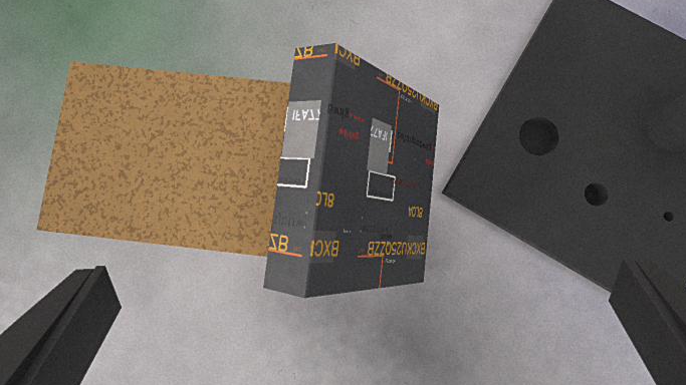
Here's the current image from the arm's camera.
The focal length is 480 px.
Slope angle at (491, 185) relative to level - 0°
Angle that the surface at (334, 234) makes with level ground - 59°
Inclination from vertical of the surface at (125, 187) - 90°
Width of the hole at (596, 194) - 0.01 m
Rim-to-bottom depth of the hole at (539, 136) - 0.01 m
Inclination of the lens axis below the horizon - 85°
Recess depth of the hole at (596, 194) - 0.01 m
